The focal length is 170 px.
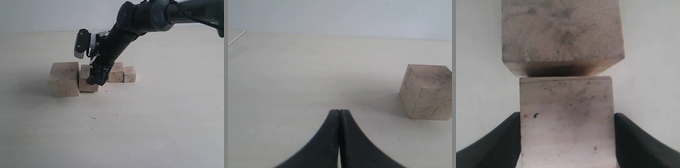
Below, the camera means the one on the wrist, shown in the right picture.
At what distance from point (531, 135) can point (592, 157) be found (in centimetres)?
3.8

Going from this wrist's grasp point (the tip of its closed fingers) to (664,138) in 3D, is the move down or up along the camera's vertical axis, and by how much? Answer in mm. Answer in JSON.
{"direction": "down", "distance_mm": 32}

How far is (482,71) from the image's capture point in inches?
7.11

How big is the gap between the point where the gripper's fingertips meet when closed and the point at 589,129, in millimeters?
28

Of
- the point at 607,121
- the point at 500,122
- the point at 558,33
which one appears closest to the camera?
the point at 558,33

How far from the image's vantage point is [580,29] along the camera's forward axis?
0.250 feet

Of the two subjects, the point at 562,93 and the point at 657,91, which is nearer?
the point at 562,93

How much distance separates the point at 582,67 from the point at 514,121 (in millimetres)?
49

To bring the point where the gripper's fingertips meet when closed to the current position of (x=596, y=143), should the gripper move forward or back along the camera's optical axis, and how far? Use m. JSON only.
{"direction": "back", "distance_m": 0.025}

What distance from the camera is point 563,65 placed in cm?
8.4

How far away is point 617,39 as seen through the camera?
0.253 ft

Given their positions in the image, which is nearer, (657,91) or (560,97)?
(560,97)

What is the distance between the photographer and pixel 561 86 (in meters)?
0.095

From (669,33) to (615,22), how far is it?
0.165 metres

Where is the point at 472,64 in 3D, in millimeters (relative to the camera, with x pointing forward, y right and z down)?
(181, -98, -13)

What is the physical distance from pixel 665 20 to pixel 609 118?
0.570ft

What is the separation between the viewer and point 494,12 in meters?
0.193

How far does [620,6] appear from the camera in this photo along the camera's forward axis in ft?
0.675

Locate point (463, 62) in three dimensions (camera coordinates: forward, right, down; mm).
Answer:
(180, -108, -15)

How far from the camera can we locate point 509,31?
7.3cm

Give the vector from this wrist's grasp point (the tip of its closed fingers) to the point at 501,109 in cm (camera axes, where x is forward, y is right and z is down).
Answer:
(5.6, -6.8, -0.1)

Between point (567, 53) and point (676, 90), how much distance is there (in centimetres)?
17.7

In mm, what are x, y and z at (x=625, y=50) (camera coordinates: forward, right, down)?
(198, 66, -31)

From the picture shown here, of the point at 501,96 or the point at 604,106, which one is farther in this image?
the point at 501,96

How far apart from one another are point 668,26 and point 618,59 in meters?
0.174

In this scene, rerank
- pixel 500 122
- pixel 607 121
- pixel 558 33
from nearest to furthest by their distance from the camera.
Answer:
pixel 558 33 < pixel 607 121 < pixel 500 122

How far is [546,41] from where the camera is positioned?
7.3 cm
